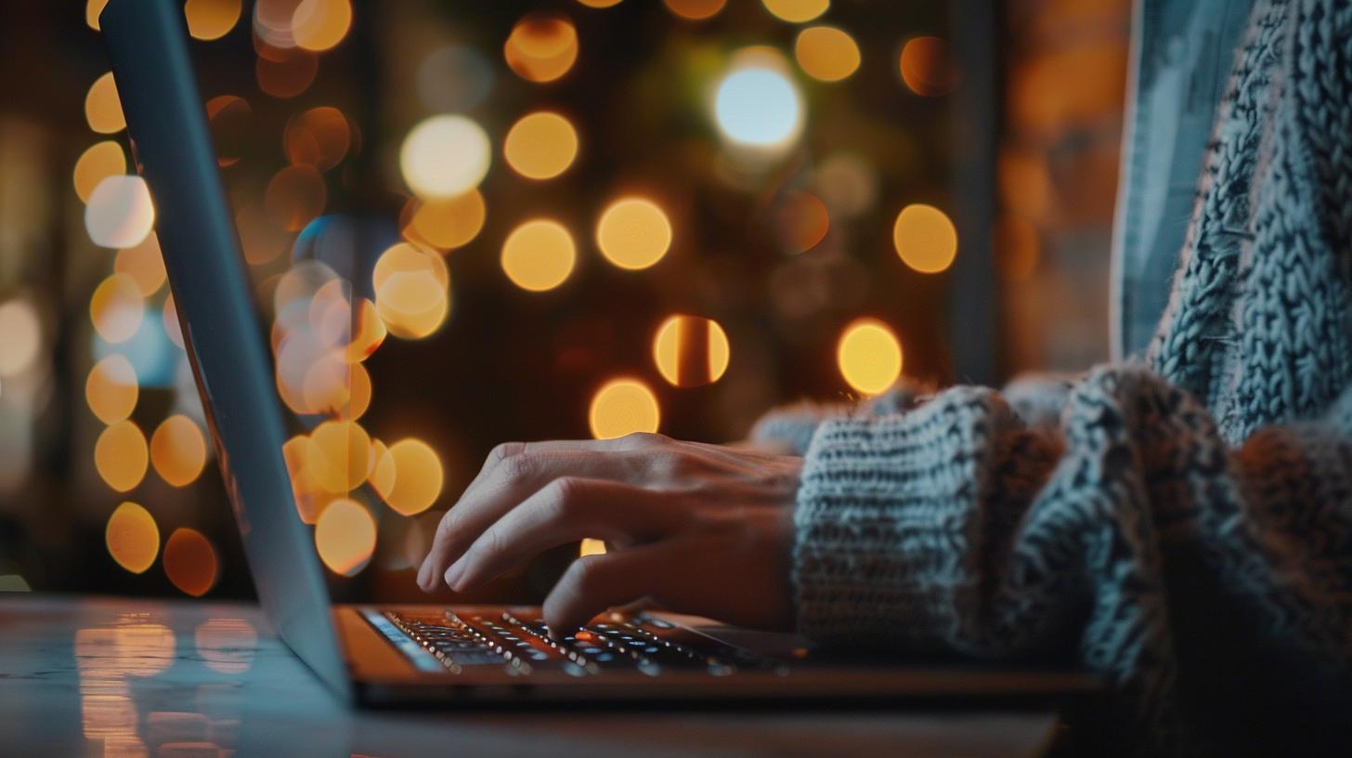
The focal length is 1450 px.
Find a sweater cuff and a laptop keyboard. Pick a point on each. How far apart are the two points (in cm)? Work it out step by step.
Sweater cuff: at (895, 520), depth ≈ 49.6 cm
Laptop keyboard: at (572, 648), depth ≈ 50.1 cm
Difference across the image ≈ 11.9 cm
Depth difference = 50.1 − 49.6 = 0.5 cm
Straight-line distance = √(difference across the image² + depth difference²) = √(11.9² + 0.5²) = 11.9 cm
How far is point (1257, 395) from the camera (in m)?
0.589
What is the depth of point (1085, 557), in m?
0.463
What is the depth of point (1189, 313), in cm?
63.4
